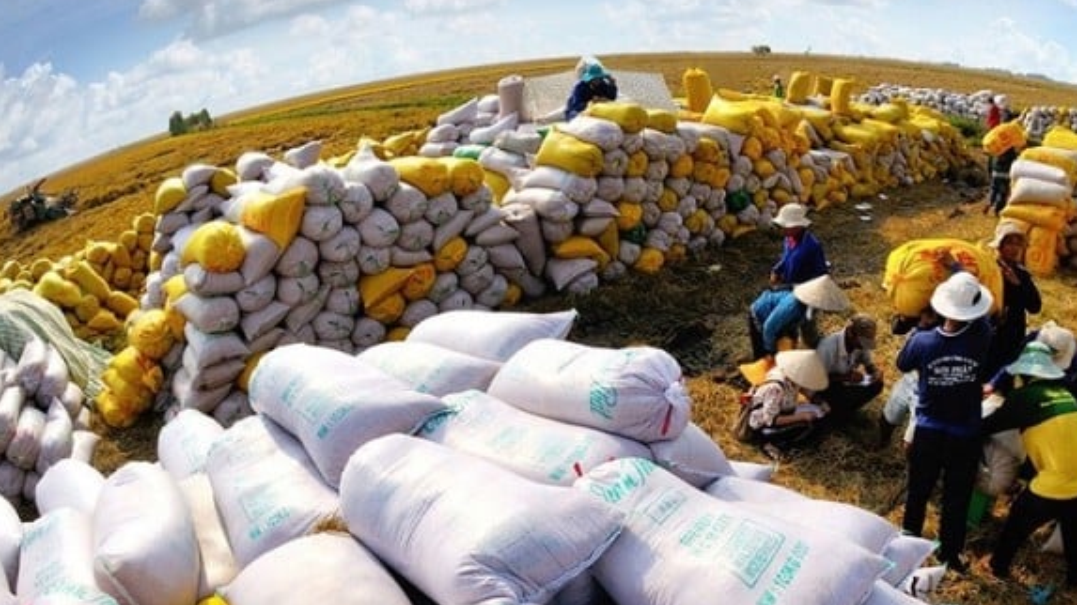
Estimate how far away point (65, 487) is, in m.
3.545
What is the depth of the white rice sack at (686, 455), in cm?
330.7
